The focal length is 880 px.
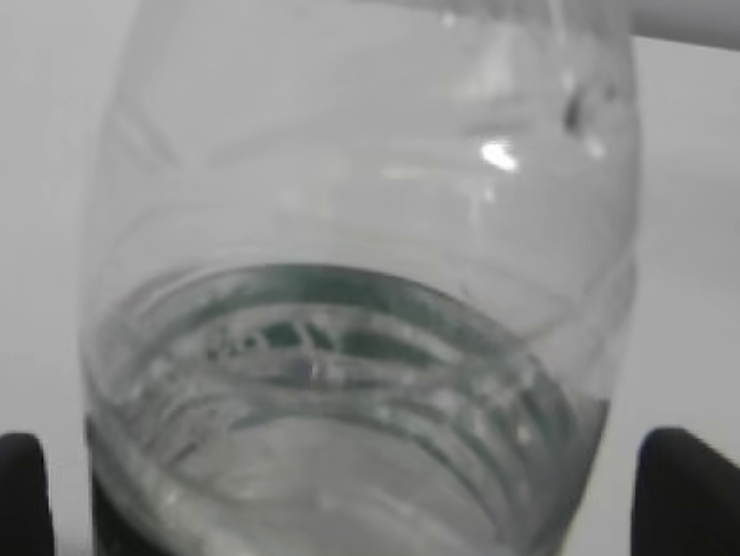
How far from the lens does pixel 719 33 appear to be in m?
0.568

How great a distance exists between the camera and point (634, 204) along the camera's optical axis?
35.9 cm

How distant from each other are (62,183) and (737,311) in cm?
24.6

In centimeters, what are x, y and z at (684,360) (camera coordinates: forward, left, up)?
(28.1, -9.7, -2.5)

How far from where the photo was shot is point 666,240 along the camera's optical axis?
340 mm

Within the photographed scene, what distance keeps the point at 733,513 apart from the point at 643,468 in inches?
0.89

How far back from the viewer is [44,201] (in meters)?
0.318

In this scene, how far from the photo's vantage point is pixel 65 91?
15.50 inches

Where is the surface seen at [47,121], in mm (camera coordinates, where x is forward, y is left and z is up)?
(367, 136, 66)

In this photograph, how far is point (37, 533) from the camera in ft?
0.372

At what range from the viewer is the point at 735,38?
56.9cm

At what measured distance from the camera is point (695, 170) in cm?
39.6

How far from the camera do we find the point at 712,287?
0.319 meters

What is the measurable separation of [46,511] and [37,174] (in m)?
0.241

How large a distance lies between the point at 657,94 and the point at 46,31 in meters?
0.317

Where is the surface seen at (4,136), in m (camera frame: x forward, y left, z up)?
(0.350, 0.147, 0.057)
